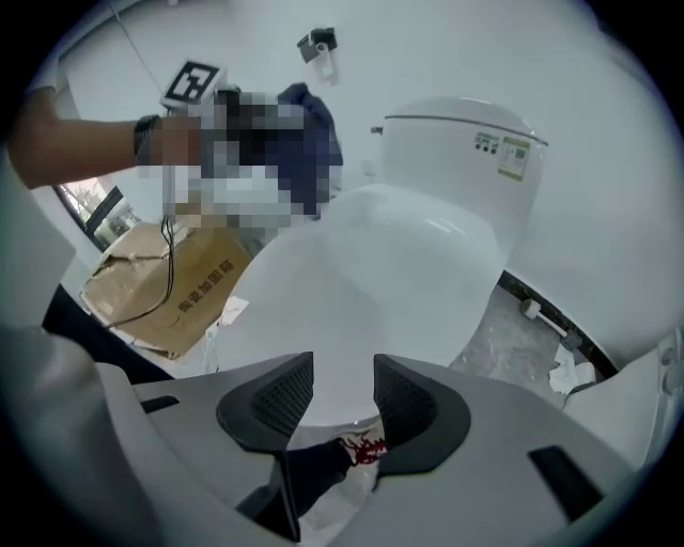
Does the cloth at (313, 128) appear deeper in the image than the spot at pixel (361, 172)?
no
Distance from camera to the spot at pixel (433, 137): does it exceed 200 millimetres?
yes
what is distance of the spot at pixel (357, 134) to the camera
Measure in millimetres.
roughly 683 millimetres
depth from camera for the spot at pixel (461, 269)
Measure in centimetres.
roughly 19.0 centimetres
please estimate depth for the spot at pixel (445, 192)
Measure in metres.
roughly 0.311 metres
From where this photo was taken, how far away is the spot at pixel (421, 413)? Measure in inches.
roughly 2.2 inches
